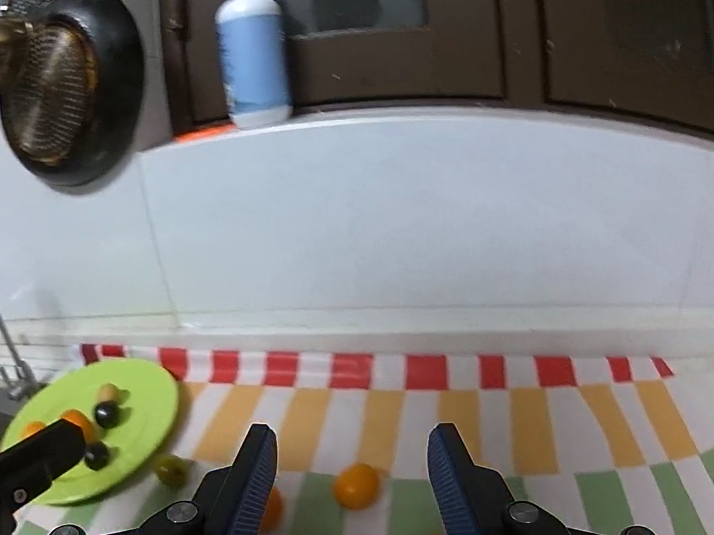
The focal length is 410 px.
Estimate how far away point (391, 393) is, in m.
0.391
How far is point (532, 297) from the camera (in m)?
0.387
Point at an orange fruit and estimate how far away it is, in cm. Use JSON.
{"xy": [357, 487], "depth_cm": 27.0}
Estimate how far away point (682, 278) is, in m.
0.350
